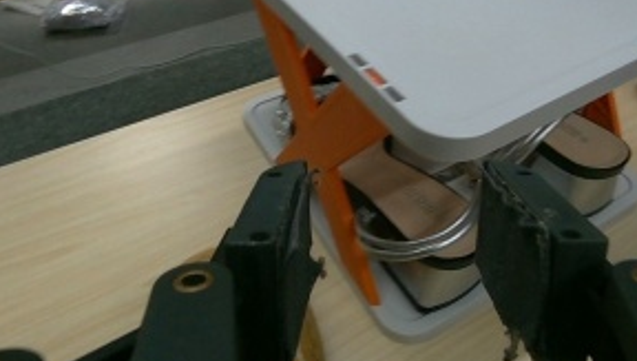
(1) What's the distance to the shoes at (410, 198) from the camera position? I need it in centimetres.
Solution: About 29.2 centimetres.
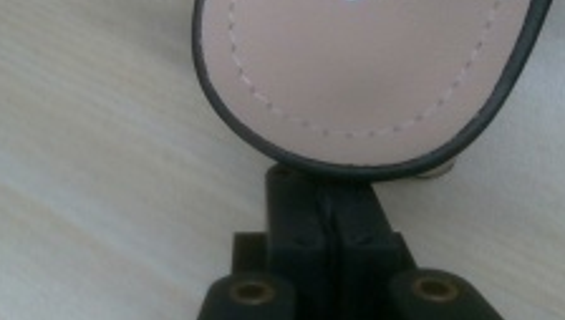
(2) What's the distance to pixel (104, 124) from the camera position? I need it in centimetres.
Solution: About 14.5 centimetres.
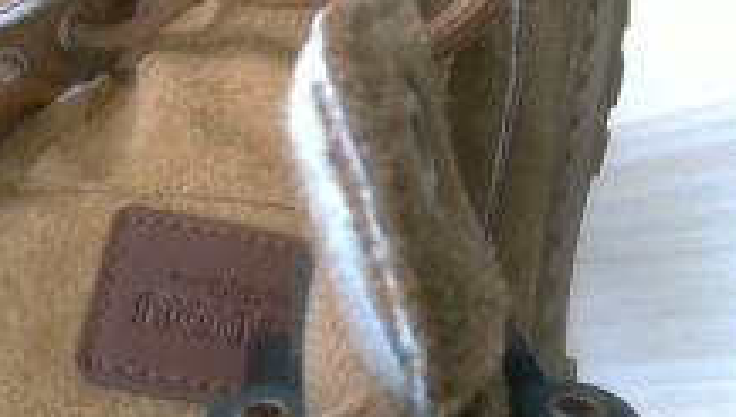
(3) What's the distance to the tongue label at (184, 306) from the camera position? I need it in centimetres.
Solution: About 11.1 centimetres.
